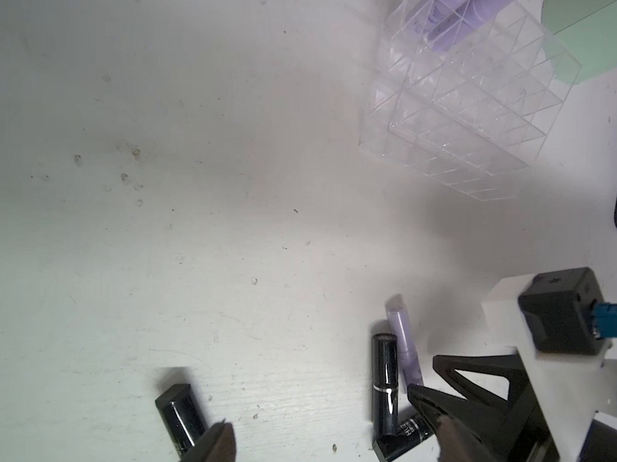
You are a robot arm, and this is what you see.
Comparing the lilac tube at (480, 10) and the black lipstick tube at (385, 373), the object at the smaller distance from the gripper's fingertips is the black lipstick tube.
The correct sideways move for the gripper to avoid the organizer at (461, 112) is to the left.
The answer for where the lilac tube at (480, 10) is vertically in the image relative to the organizer at (461, 112) is up.
